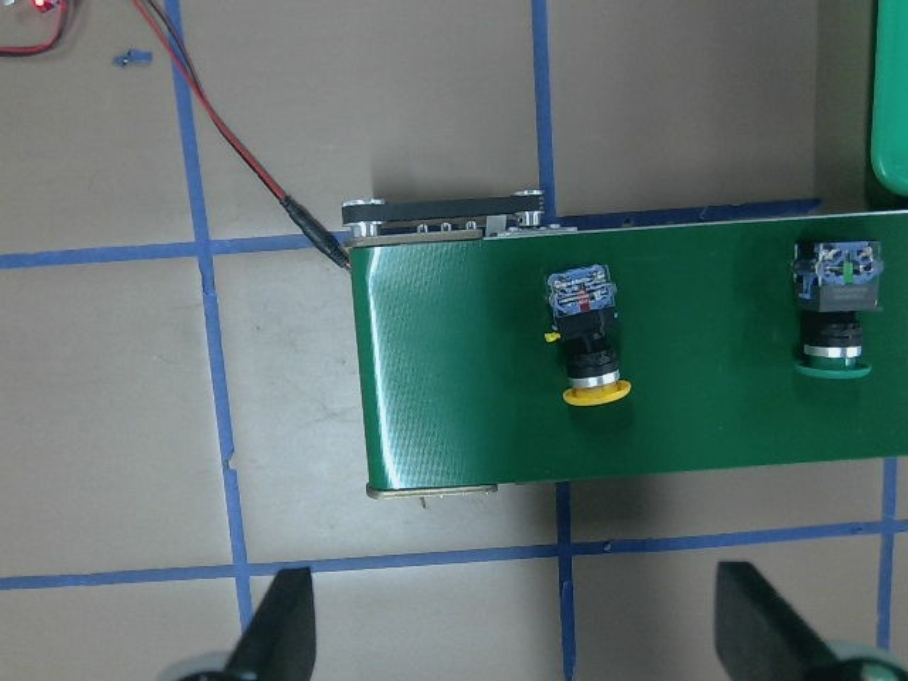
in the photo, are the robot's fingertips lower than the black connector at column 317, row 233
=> Yes.
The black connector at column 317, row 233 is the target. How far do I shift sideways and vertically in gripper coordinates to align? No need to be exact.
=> 4 in to the left; 4 in up.
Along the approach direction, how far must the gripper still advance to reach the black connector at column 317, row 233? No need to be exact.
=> About 12 in.
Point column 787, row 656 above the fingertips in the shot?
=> No.
